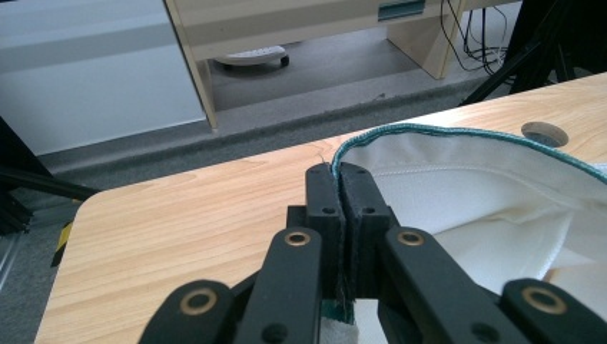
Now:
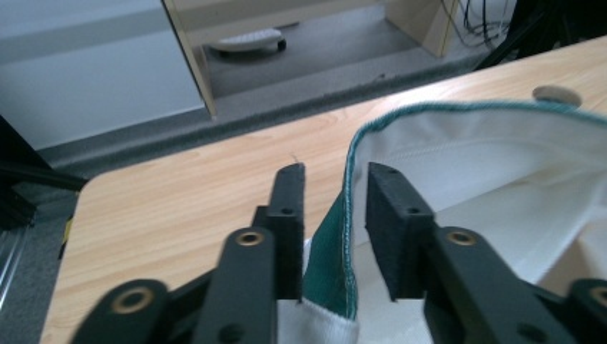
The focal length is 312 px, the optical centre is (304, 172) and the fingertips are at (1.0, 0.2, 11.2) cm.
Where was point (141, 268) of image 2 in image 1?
[132, 290]
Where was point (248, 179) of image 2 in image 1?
[241, 204]
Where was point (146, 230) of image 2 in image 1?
[140, 251]
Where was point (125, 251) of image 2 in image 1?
[117, 272]
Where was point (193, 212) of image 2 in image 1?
[187, 235]
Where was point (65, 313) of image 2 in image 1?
[54, 333]
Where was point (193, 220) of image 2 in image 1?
[187, 243]
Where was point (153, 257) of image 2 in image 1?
[146, 279]
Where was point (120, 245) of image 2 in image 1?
[113, 266]
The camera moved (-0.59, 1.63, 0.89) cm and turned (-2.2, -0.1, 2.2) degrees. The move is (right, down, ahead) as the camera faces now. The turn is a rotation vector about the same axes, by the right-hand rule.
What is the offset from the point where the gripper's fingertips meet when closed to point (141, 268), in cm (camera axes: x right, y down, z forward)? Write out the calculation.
Match in image 1: (132, 290)
Lens distortion: small
Corrected for the turn = (132, 290) rotated by (2.2, 0.1, -2.2) degrees = (139, 283)
Shift in y = 283 - 268 = 15 px
Pixels from centre = 283 - 172 = 111 px
Depth = (focal length * move down - pixels from centre * move ahead) / shift = (312 * 1.63 - 111 * 0.89) / 15 = (508.56 - 98.79) / 15 = 409.77 / 15 = 27.3 cm
Right of the camera: about -14.4 cm
Down from the camera: about 8.5 cm
From the fingertips = (right, down, depth) - fingertips = (-14.4, 8.5, 27.3) - (1.0, 0.2, 11.2) = (-15.4, 8.3, 16.1) cm
If I closed now, would that point be between the fingertips? no
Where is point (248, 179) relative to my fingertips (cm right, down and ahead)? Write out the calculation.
Match in image 1: (241, 204)
Lens distortion: small
Corrected for the turn = (241, 204) rotated by (2.2, 0.1, -2.2) degrees = (243, 194)
Shift in y = 194 - 179 = 15 px
Pixels from centre = 194 - 172 = 22 px
Depth = (focal length * move down - pixels from centre * move ahead) / shift = (312 * 1.63 - 22 * 0.89) / 15 = (508.56 - 19.58) / 15 = 488.98 / 15 = 32.6 cm
Right of the camera = (x - centre x) * depth / focal length = (248 - 304) * 32.6 / 312 = -5.9 cm
Down from the camera = (y - centre y) * depth / focal length = (179 - 172) * 32.6 / 312 = 0.7 cm
From the fingertips = (right, down, depth) - fingertips = (-5.9, 0.7, 32.6) - (1.0, 0.2, 11.2) = (-6.9, 0.5, 21.4) cm
If I closed now, would that point be between the fingertips? no
